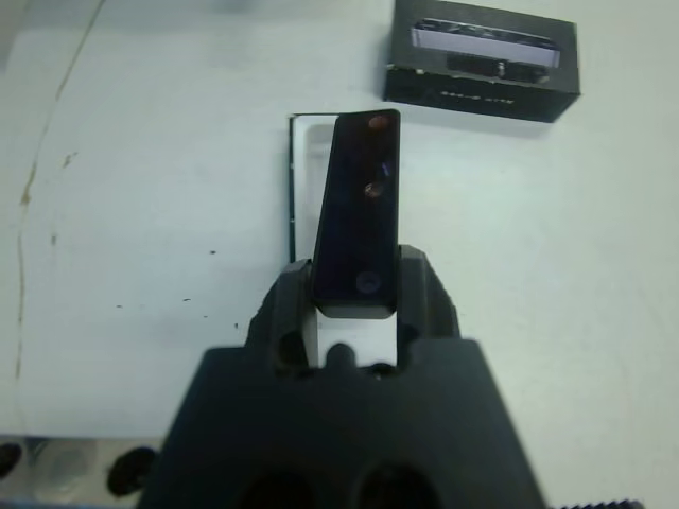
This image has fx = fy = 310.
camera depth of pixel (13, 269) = 0.17 m
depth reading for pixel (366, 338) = 0.17 m
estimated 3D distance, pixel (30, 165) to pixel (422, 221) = 0.24 m
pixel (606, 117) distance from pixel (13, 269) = 0.38 m
